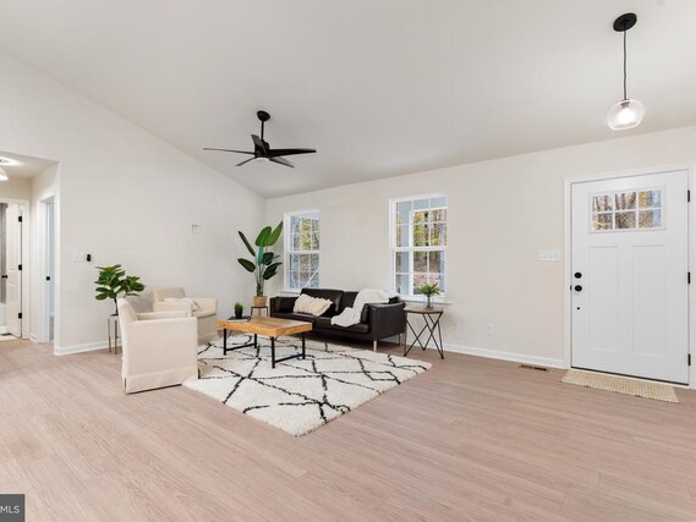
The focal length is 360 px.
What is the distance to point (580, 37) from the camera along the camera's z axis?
108 inches

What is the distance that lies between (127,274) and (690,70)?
256 inches

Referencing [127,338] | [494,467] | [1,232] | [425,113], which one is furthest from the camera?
[1,232]

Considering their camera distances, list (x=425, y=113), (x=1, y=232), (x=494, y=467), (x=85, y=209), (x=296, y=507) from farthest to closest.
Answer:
(x=1, y=232), (x=85, y=209), (x=425, y=113), (x=494, y=467), (x=296, y=507)

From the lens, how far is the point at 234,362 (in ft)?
13.6

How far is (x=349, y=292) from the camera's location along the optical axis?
561 cm

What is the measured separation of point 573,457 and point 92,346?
5452 millimetres

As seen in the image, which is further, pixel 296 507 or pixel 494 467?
pixel 494 467

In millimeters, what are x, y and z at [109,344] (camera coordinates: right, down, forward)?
(-3190, 1111, 4654)

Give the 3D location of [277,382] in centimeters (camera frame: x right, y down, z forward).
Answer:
(-70, 118, 347)

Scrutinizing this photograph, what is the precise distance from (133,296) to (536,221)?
5.56 metres

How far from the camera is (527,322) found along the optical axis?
441 centimetres

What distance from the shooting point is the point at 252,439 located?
7.84 ft

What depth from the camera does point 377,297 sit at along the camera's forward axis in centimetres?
512

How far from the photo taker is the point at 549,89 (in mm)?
3332

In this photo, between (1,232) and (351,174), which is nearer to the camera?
(351,174)

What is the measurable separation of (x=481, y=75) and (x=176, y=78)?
3301 millimetres

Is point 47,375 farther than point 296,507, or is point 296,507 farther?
point 47,375

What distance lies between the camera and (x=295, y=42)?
10.7ft

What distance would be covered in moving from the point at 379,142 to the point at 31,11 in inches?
152

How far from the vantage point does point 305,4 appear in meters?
2.87

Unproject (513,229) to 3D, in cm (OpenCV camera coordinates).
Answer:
(202, -39, 453)

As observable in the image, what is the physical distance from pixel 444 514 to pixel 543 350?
315 cm
